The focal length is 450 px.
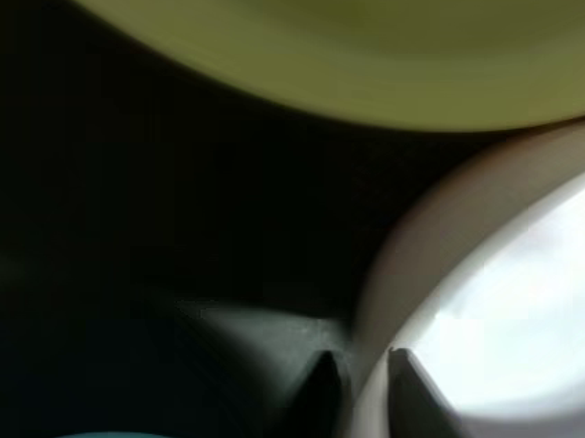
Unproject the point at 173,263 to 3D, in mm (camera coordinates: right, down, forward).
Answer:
(-26, 10, 106)

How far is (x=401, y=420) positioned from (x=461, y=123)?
0.058 metres

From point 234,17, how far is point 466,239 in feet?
0.225

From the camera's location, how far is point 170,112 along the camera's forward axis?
93 mm

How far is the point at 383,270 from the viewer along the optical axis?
0.343 ft

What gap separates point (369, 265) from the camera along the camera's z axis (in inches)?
4.14

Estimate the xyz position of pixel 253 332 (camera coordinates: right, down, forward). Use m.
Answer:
(-0.009, 0.028, 0.112)

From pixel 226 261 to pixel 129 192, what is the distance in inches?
0.99

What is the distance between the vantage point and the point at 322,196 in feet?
0.326

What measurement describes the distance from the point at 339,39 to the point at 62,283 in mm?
80

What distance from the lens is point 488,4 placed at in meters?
0.082

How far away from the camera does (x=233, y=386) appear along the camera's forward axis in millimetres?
118

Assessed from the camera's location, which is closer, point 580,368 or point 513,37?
point 513,37

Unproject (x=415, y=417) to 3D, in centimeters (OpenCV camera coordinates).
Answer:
(1.8, 2.9, 6.3)

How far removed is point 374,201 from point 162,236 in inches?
1.86

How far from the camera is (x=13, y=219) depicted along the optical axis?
102mm

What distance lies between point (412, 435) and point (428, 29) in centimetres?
7.1

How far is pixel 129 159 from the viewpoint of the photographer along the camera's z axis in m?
0.097

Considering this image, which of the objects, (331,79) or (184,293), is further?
(184,293)

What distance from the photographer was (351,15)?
3.28 inches
